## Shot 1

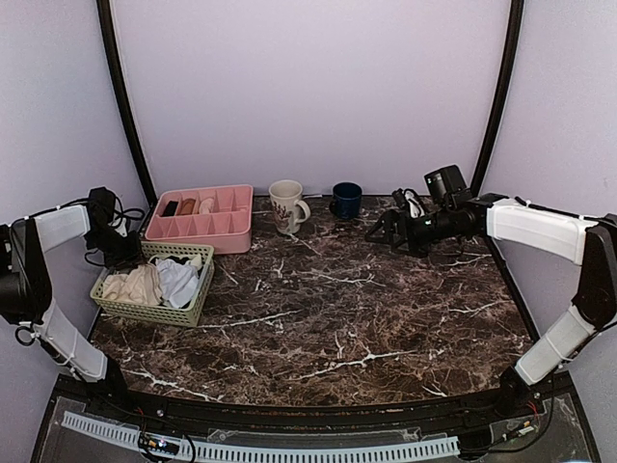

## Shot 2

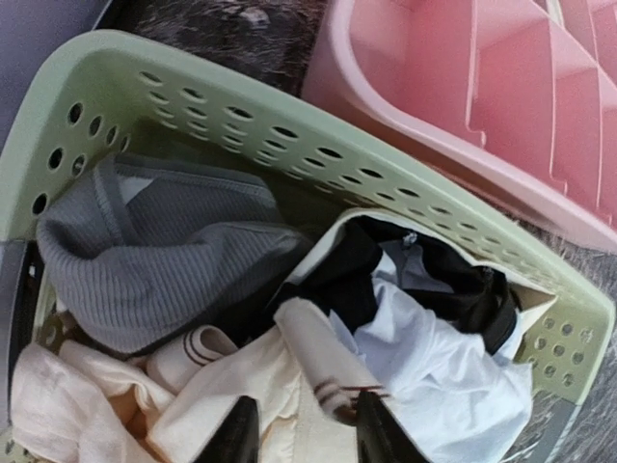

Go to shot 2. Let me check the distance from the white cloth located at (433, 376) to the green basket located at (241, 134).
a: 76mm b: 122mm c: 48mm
b
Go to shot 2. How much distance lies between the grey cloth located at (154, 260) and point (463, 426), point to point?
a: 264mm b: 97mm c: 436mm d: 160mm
d
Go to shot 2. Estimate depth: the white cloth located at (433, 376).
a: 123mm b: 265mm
a
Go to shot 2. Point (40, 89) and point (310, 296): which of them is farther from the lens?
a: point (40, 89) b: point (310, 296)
b
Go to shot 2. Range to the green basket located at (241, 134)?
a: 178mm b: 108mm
b
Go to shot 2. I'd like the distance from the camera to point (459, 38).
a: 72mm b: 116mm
b
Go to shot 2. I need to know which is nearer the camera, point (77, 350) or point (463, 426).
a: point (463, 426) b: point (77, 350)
b
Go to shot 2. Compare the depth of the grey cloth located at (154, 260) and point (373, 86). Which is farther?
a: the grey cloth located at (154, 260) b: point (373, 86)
b
